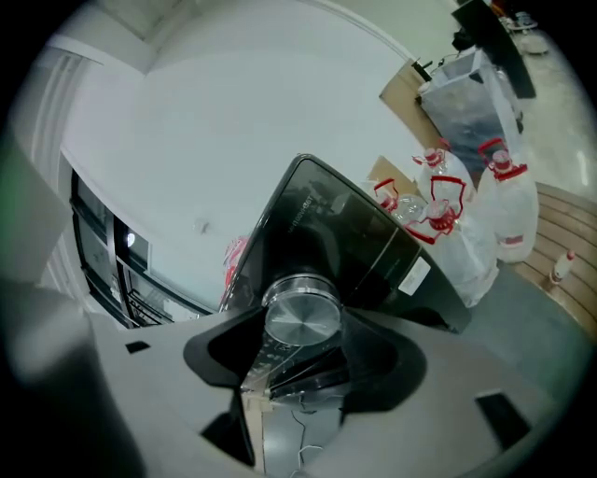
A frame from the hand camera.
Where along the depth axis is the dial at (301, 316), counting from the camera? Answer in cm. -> Roughly 8.7 cm.
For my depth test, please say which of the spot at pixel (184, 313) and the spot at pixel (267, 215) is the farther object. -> The spot at pixel (184, 313).
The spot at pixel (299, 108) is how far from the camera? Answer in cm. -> Roughly 62.8 cm.
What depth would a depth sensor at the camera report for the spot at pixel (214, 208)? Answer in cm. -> Roughly 79.3 cm.
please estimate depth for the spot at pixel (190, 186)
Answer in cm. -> Roughly 72.2 cm.
